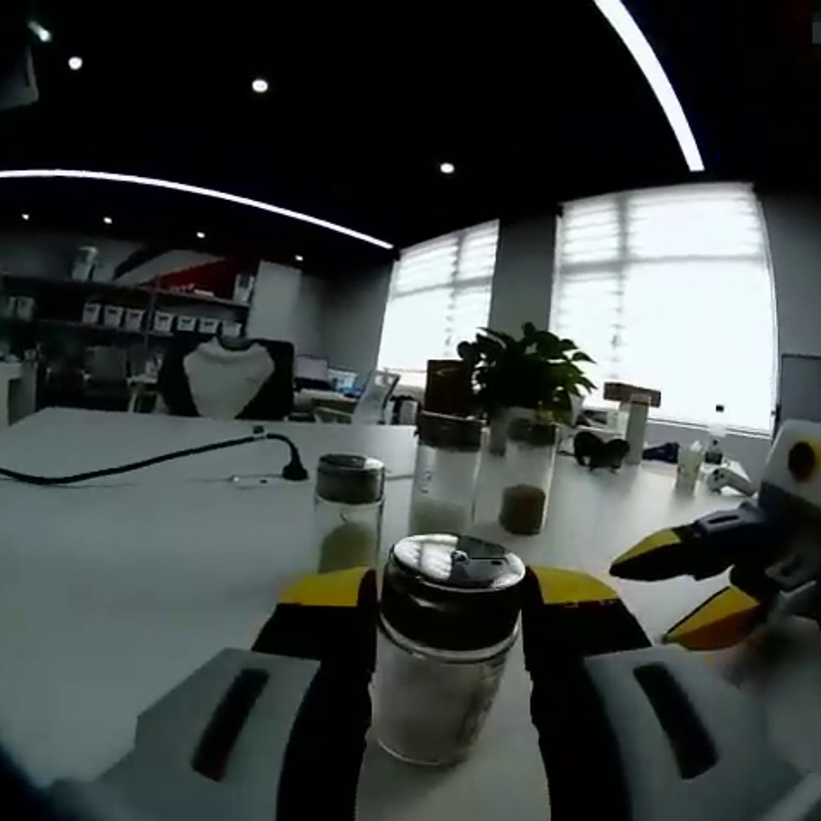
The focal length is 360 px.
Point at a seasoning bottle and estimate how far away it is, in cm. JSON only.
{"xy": [450, 439], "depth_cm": 27.7}
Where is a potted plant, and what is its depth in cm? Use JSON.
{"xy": [530, 374], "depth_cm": 96.0}
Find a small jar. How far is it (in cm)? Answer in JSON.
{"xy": [350, 481], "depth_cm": 21.1}
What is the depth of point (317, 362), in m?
3.212
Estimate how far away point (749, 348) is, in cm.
168.5
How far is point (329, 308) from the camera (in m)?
5.263
